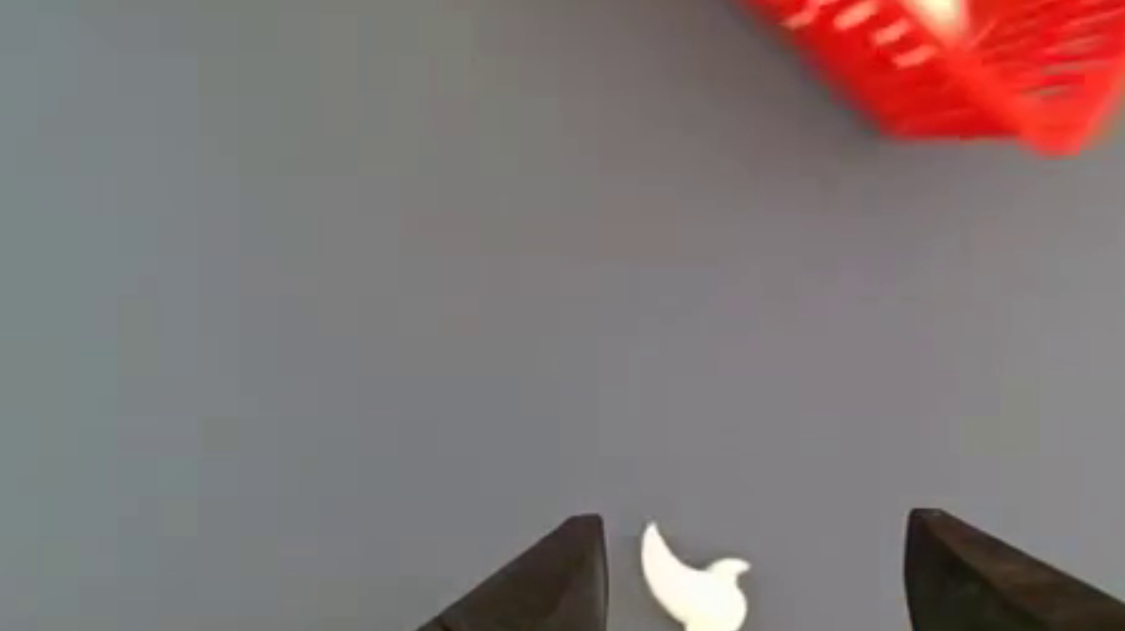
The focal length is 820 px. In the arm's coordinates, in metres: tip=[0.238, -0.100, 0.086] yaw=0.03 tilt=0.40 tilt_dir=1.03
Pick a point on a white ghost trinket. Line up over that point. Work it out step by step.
White ghost trinket: at (697, 597)
Going straight down, the gripper lands at: (636, 493)
Offset right in the picture ≈ 0.014 m
Offset up in the picture ≈ -0.025 m
Picture right, in the arm's axes = (cos(yaw), sin(yaw)) = (cos(0.03), sin(0.03)) = (1.000, 0.030)
Picture up, in the arm's axes = (-sin(yaw), cos(yaw)) = (-0.030, 1.000)
Move = offset right · picture right + offset up · picture up = 0.014 · (1.000, 0.030) + (-0.025) · (-0.030, 1.000) = (0.015, -0.025) m
New position = tip + move = (0.238, -0.100) + (0.015, -0.025) = (0.253, -0.125) m
Distance to move = √(0.015² + (-0.025)²) = 0.029 m
Lined up before moving (within 0.02 m)? 0.029 ≥ 0.02, so no
